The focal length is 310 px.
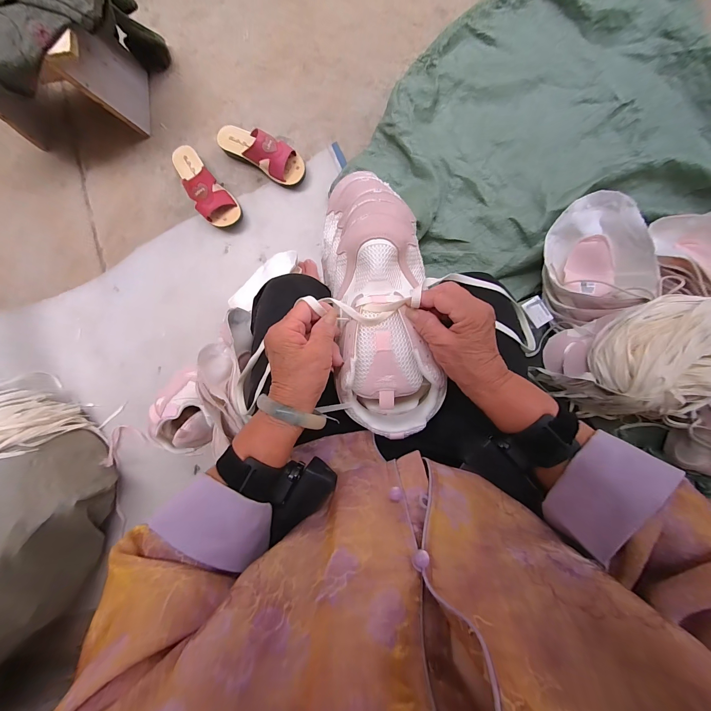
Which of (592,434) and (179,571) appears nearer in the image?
(179,571)

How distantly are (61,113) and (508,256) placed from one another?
46.08 inches

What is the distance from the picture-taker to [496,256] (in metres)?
0.719

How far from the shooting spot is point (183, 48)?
0.784 metres

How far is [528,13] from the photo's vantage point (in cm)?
70.5

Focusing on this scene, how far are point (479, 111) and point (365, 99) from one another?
275 mm

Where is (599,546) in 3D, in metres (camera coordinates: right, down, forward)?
(0.176, 0.138, 0.223)

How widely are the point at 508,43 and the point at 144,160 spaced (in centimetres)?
92.4

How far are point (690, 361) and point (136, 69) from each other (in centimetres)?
131.7

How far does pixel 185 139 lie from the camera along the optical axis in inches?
30.68

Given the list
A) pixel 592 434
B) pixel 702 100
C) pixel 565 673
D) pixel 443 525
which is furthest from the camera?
pixel 702 100

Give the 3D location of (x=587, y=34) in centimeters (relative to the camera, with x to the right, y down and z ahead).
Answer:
(52.8, -73.1, 70.3)

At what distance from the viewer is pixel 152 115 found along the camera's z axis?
782 millimetres

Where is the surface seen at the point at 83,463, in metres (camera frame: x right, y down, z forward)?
(-0.625, 0.249, 0.711)

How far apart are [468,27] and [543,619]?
107.9cm

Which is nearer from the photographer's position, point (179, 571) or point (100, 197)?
point (179, 571)

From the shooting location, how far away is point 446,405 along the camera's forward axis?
0.367 meters

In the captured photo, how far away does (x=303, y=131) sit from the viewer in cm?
76.9

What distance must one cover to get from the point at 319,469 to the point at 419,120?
0.832 metres

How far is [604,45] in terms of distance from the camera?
70.2cm

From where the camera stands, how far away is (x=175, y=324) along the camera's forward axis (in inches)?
31.07

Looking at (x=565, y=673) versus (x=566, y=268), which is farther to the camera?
(x=566, y=268)

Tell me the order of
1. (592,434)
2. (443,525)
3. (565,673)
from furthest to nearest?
(592,434), (443,525), (565,673)
